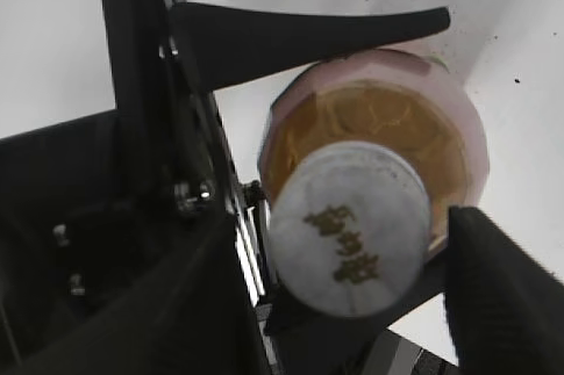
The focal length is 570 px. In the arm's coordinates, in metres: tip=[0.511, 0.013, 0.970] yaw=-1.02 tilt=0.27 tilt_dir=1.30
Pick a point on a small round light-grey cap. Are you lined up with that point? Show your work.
Small round light-grey cap: pixel (348, 224)
Going straight down, the gripper lands at: (402, 103)
Gap right in the image ~ 0.006 m (measured parallel to the ground, though from here the point appears left of the landing spot)
Gap up in the image ~ 0.020 m (measured parallel to the ground, though from here the point appears below the landing spot)
Image right, in the arm's axes = (cos(yaw), sin(yaw)) = (cos(-1.02), sin(-1.02)) = (0.523, -0.852)
Image up, in the arm's axes = (-sin(yaw), cos(yaw)) = (0.852, 0.523)
Move = gap right * image right + gap up * image up = 0.006 * (0.523, -0.852) + 0.020 * (0.852, 0.523) = (0.020, 0.005) m
Target = tip + move = (0.511, 0.013) + (0.020, 0.005) = (0.531, 0.018) m
Length of the move = sqrt(0.020**2 + 0.005**2) = 0.021 m
Lined up (within 0.02 m)? 0.021 >= 0.02, so no
